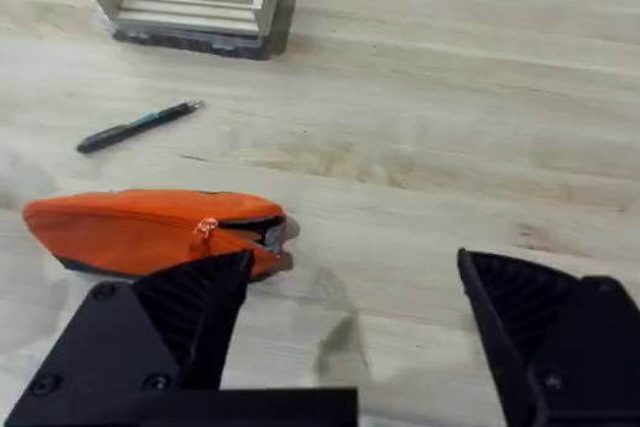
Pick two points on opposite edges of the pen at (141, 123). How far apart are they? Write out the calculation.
True size ~ 14.4 cm
Endpoints: (76, 149), (201, 101)
Size in pixels = sqrt((201 - 76)**2 + (149 - 101)**2) = 134 px
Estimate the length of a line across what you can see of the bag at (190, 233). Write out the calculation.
True size ~ 22.9 cm
Endpoints: (31, 232), (284, 235)
Size in pixels = sqrt((284 - 31)**2 + (235 - 232)**2) = 253 px
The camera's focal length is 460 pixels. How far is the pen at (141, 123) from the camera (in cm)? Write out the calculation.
Depth = focal length * true size / size in pixels = 460 * 14.4 / 134 = 49.4 cm
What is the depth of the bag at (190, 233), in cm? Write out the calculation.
Depth = focal length * true size / size in pixels = 460 * 22.9 / 253 = 41.6 cm
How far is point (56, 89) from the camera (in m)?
0.532
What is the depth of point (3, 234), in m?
0.474
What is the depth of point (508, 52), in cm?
53.7
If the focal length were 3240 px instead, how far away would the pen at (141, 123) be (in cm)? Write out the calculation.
Depth = focal length * true size / size in pixels = 3240 * 14.4 / 134 = 348.2 cm
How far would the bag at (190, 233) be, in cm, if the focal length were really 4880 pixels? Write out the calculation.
Depth = focal length * true size / size in pixels = 4880 * 22.9 / 253 = 441.7 cm
